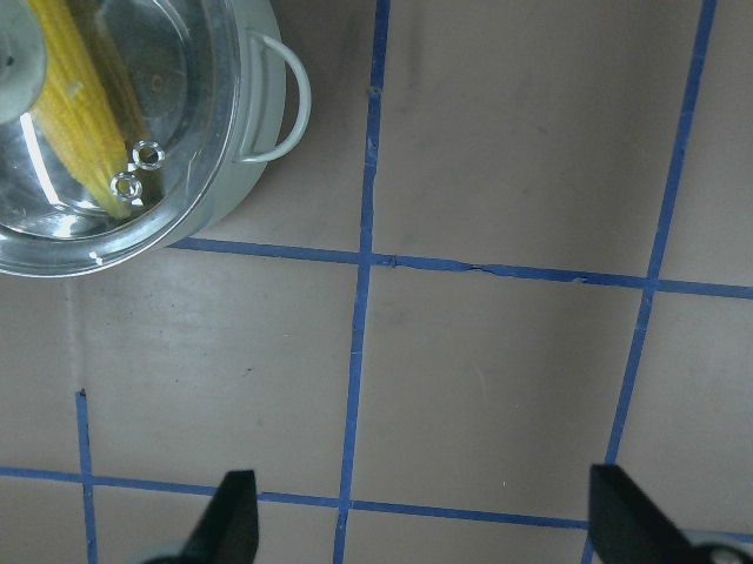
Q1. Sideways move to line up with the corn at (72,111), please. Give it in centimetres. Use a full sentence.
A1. Taken left-right from the claw, the corn at (72,111) is located 20.5 centimetres to the left.

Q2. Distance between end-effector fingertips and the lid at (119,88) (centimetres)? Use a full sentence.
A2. Distance from the claw tips to the lid at (119,88) is estimated at 35.1 centimetres.

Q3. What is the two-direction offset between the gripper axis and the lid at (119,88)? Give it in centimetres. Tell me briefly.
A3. Move 19.4 centimetres to the left and 16.7 centimetres up.

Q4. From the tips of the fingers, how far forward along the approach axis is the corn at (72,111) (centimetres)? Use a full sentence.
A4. The forward distance from the fingertips along the gripper's axis to the corn at (72,111) is 19.8 centimetres.

